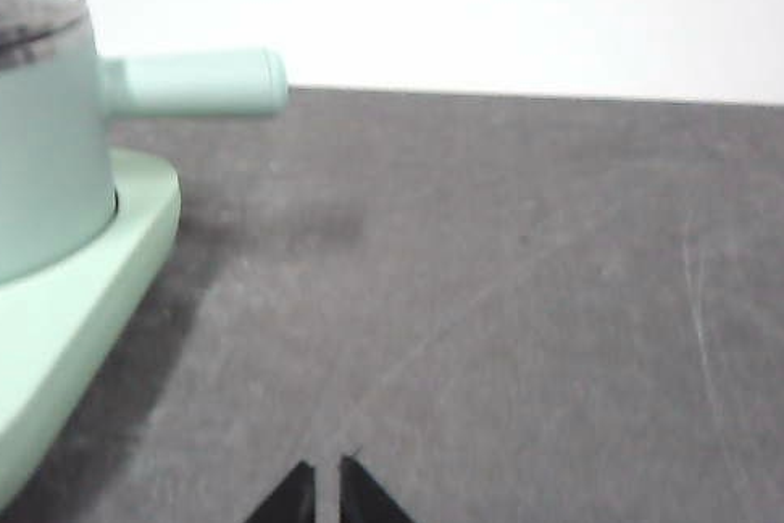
### Which way, right or left, should the side handle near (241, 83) be shifted to be centred horizontally in the image?
Right

### Is the side handle too wide to grasp if the fingers open to 56 millimeters?
No

